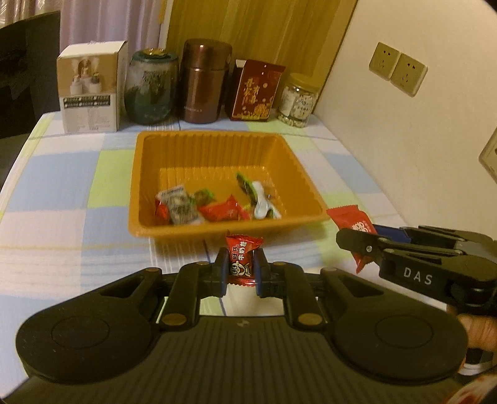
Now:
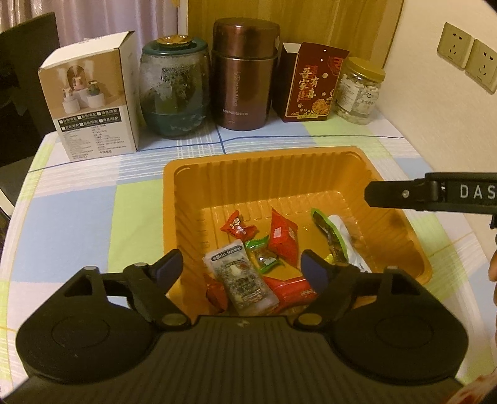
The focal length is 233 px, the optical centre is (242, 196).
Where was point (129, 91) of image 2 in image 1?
[119, 85]
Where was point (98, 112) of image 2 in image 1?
[95, 97]
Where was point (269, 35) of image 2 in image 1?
[223, 53]
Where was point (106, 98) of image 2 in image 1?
[102, 86]
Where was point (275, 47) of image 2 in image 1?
[227, 62]
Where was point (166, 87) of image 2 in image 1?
[145, 85]
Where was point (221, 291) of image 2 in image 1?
[165, 211]
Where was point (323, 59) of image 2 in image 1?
[264, 72]
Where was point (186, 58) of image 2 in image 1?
[162, 65]
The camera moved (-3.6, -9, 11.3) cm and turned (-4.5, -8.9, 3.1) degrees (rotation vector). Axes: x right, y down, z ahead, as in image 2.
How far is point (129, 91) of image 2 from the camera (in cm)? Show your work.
In image 1: (119, 85)
Lens distortion: too large to triangulate
Depth ~ 29.3 cm
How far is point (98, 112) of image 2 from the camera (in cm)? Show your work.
In image 1: (95, 97)
Lens distortion: too large to triangulate
Depth ~ 27.6 cm
